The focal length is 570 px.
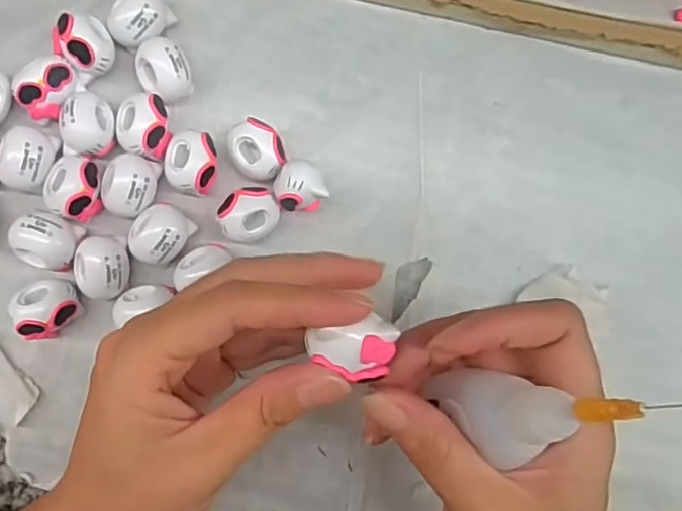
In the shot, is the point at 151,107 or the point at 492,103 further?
the point at 492,103

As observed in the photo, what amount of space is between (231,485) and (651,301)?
214mm

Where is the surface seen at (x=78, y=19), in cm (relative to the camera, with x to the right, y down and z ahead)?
(-10.5, -9.4, 21.9)

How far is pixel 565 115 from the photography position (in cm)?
29.0

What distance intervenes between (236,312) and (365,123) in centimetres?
13.6

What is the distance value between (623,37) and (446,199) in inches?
4.48

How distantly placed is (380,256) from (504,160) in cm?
7.6

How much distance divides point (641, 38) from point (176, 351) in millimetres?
260

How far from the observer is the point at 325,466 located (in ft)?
0.803

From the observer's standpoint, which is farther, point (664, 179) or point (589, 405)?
point (664, 179)

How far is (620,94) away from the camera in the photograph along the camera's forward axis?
0.299 metres

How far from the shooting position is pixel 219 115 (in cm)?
24.8

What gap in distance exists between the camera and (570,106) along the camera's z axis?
0.292 metres

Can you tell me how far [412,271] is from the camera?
0.873 ft

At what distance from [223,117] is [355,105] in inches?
2.36

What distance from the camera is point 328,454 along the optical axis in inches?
9.67

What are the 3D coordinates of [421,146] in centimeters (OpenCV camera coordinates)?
(3.5, -4.9, 26.8)

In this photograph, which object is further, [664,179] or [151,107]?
[664,179]

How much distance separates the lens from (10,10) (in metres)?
0.229

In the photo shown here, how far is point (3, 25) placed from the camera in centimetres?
22.9

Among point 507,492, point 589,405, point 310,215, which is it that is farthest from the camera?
point 310,215

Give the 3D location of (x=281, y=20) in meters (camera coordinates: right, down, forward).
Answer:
(-0.028, -0.105, 0.258)

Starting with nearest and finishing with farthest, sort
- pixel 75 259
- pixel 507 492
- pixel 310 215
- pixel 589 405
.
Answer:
pixel 589 405
pixel 507 492
pixel 75 259
pixel 310 215
